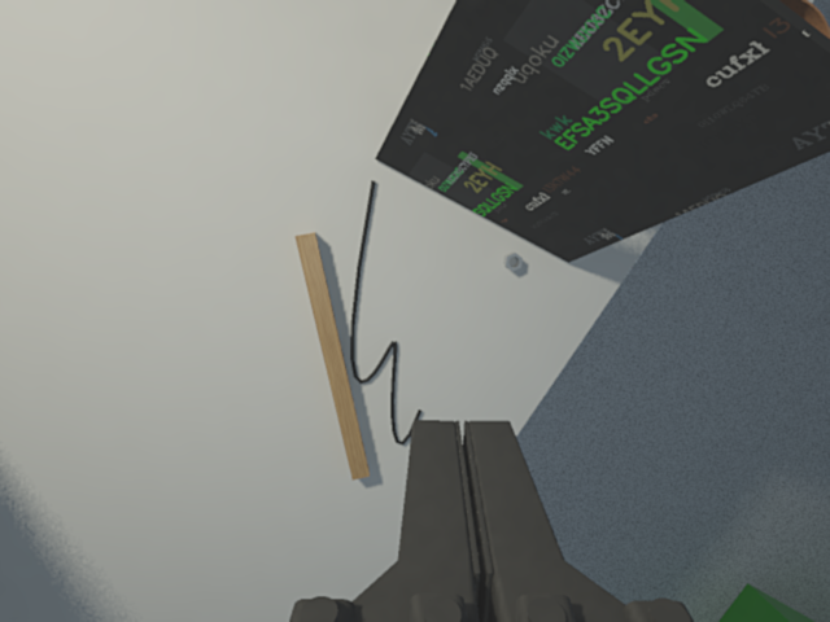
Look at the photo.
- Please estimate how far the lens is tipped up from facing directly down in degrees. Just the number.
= 14
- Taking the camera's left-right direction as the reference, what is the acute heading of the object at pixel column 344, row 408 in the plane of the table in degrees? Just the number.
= 79
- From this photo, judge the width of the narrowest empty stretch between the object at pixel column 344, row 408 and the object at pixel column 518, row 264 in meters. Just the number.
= 0.14
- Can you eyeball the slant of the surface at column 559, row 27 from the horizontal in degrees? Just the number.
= 67
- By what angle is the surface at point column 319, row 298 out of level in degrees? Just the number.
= 0
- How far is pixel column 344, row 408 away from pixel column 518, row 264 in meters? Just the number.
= 0.18
